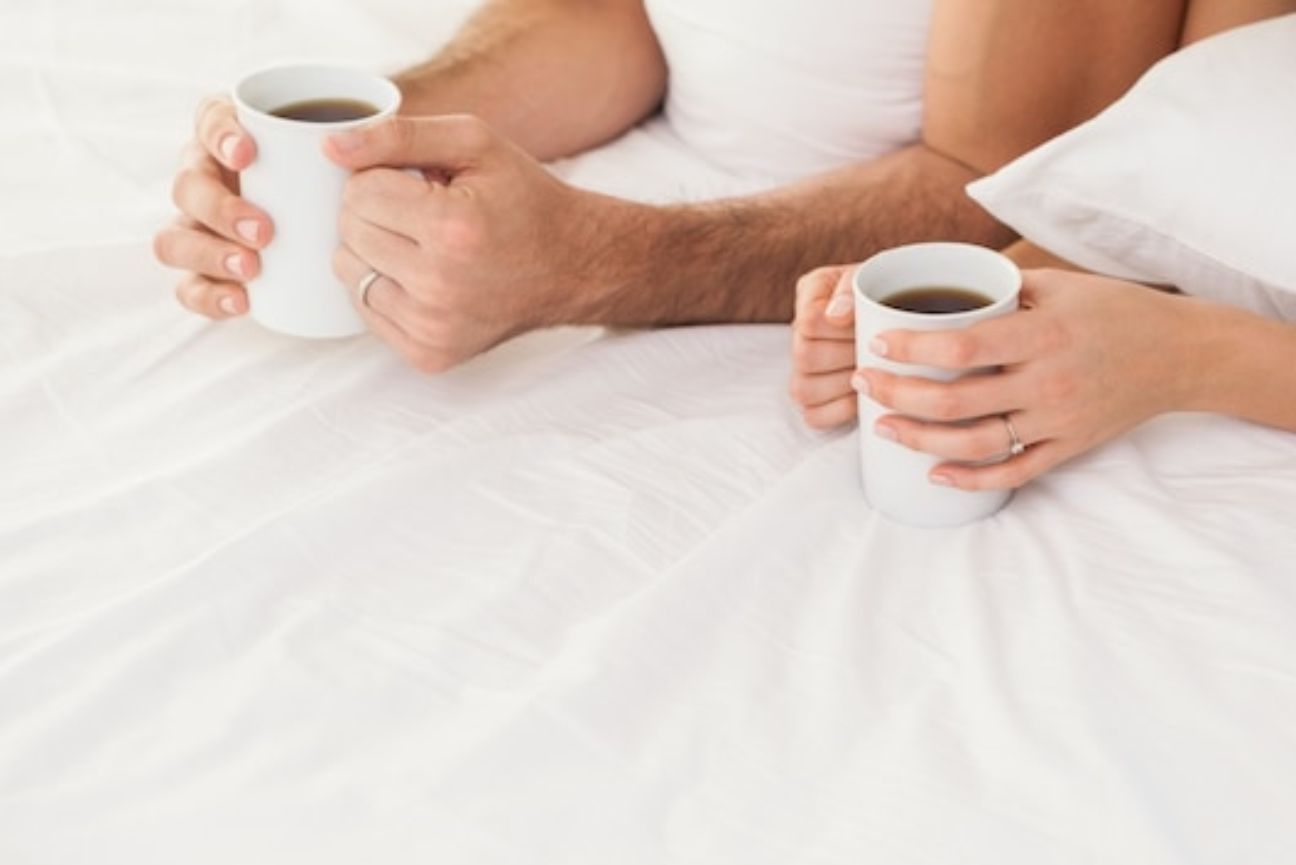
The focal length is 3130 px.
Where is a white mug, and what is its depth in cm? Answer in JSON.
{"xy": [878, 317], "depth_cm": 135.5}
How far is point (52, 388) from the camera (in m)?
1.458
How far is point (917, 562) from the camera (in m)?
1.378
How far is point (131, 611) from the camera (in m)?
1.306
